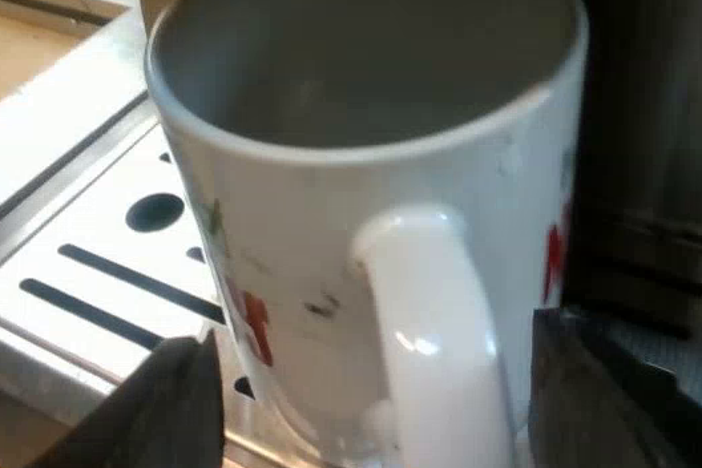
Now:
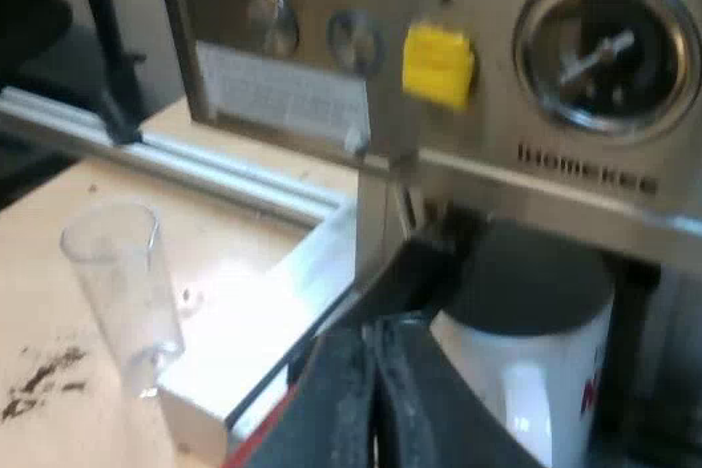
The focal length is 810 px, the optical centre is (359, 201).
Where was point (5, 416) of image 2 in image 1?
out of view
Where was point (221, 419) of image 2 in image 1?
out of view
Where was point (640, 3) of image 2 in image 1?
out of view
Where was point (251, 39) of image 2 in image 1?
out of view
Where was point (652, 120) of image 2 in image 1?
out of view
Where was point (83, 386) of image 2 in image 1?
out of view
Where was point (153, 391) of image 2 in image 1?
out of view
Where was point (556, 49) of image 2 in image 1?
out of view
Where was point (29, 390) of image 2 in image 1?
out of view
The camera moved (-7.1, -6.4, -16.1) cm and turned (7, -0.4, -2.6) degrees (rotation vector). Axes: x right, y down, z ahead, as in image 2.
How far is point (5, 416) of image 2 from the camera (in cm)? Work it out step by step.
Match in image 1: out of view, so can't triangulate
Depth by eye ≈ 49.0 cm
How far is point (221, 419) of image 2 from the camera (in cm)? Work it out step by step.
Match in image 1: out of view, so can't triangulate
Depth by eye ≈ 41.8 cm
